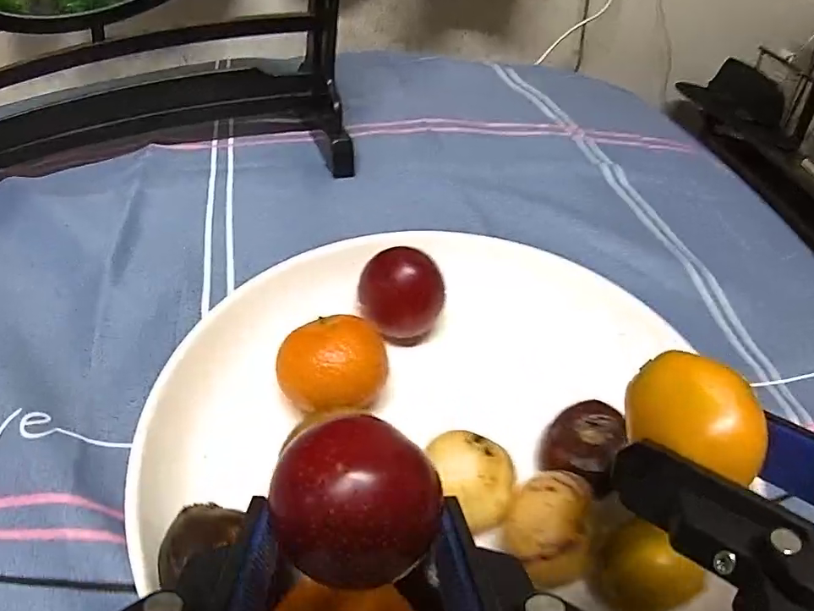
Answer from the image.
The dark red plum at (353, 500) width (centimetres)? Just about 3.6 cm.
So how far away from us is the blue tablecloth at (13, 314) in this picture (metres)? It's roughly 0.249 m from the lens.
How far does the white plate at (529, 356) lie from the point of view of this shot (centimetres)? It's 24.4 cm away.
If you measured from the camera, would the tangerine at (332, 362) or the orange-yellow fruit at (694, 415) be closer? I'd say the orange-yellow fruit.
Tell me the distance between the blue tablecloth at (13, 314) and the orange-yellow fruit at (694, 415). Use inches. They're about 12.3 in apart.
